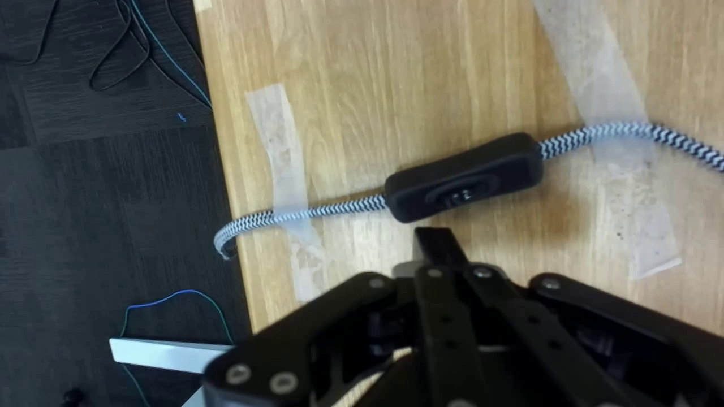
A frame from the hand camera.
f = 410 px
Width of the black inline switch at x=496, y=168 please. Maybe 18 millimetres.
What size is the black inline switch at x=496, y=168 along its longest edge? around 56 millimetres
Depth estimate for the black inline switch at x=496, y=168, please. It's 143 millimetres away.
